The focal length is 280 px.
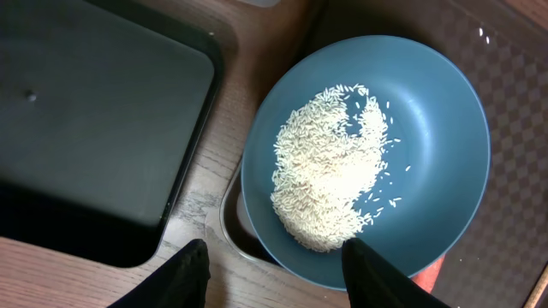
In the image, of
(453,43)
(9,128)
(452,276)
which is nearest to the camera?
(9,128)

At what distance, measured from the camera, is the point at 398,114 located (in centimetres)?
25.3

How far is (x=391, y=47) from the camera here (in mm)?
205

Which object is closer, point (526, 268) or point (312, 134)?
point (312, 134)

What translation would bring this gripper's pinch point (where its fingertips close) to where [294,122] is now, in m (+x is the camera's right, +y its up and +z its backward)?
(0.017, 0.061, -0.146)

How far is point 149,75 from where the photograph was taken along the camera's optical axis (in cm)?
22.3

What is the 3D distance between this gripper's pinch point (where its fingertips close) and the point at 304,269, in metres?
0.152

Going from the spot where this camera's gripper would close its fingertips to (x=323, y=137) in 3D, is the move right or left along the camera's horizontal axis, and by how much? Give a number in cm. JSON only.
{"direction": "right", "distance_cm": 4.2}

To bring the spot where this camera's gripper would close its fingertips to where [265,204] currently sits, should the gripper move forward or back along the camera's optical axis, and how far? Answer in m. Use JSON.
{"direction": "forward", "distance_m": 0.143}

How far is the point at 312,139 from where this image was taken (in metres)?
0.244

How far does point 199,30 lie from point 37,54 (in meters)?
0.123

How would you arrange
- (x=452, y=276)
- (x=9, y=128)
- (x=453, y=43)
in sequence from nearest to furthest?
(x=9, y=128) < (x=453, y=43) < (x=452, y=276)

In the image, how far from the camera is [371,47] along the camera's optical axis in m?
0.206

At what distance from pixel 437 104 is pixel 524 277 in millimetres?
249

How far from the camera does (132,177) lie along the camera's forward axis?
23.6cm

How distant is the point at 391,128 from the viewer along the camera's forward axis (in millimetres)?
255

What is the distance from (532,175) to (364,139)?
7.81 inches

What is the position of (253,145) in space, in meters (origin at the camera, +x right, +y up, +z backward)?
(-0.017, 0.007, -0.212)

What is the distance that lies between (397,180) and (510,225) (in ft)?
0.499

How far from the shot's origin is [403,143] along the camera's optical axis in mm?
260

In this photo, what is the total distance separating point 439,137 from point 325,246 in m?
0.143

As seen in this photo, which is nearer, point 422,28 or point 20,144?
point 20,144

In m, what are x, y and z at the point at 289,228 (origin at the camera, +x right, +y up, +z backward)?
(0.012, -0.066, -0.251)

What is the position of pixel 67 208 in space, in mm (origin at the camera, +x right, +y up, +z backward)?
(-177, -46, -233)

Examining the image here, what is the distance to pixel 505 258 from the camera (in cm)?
30.7

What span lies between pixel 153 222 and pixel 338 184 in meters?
0.169
